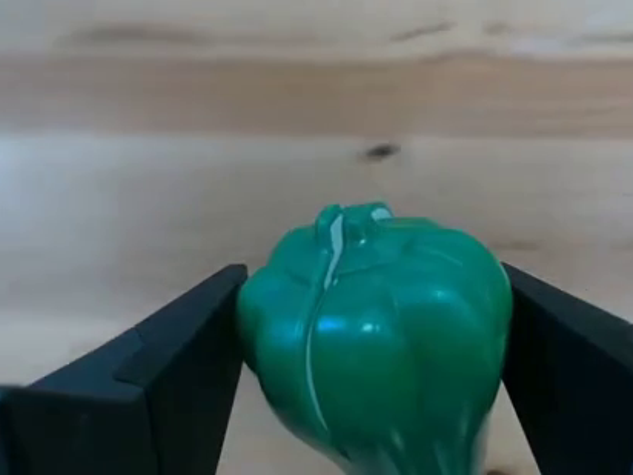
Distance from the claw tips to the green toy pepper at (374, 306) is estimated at 0.032 metres.
